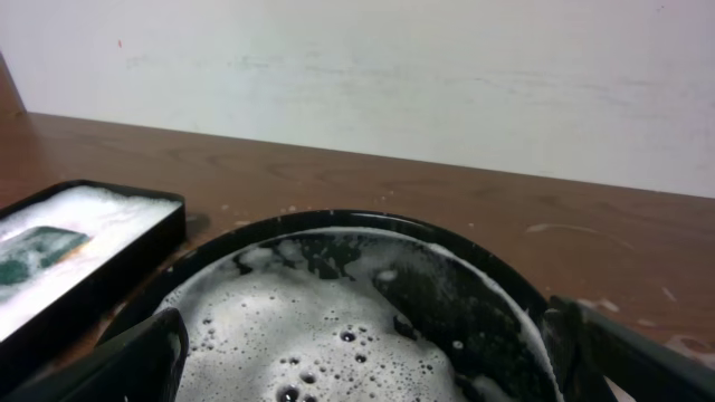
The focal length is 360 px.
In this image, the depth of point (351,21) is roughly 21.6 in.
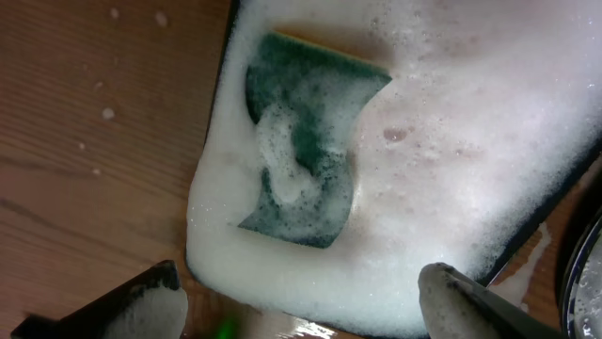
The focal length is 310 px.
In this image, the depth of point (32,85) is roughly 8.2 in.
